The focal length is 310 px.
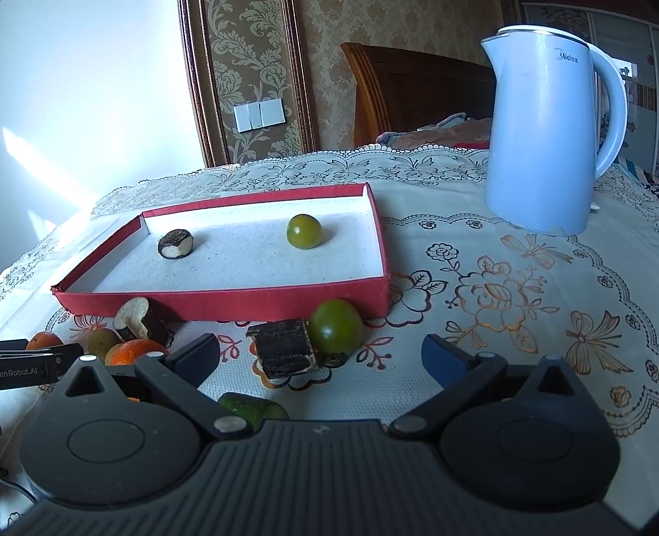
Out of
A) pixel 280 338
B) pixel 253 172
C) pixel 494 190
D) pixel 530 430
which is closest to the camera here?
pixel 530 430

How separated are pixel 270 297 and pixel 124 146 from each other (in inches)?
35.22

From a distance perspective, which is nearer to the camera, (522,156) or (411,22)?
(522,156)

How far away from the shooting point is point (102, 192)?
78.1cm

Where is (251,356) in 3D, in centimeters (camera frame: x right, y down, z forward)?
(-4.5, 6.2, 19.3)

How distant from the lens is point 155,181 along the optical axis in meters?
0.67

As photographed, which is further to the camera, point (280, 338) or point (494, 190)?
point (494, 190)

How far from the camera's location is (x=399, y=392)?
0.15 metres

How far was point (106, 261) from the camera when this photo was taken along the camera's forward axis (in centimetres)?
31.0

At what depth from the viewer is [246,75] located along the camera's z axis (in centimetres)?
83.8

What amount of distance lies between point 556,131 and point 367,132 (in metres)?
1.01

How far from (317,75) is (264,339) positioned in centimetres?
115.2

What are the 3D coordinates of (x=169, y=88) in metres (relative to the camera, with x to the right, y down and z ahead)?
(-0.462, -0.530, 0.744)

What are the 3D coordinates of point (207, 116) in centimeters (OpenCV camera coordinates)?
(-34.5, -44.7, 82.0)

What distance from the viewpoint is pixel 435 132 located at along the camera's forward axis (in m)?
1.09

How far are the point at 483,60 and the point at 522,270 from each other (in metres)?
2.24

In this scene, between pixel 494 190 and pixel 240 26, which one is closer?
pixel 494 190

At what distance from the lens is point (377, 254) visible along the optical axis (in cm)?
27.0

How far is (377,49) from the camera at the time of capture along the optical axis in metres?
1.08

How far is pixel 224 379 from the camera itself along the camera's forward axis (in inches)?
6.96

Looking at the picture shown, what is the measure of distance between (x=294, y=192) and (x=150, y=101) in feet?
2.45

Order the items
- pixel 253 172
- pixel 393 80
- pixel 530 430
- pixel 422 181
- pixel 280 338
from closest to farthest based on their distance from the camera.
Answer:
pixel 530 430, pixel 280 338, pixel 422 181, pixel 253 172, pixel 393 80

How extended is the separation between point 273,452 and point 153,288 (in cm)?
27.4
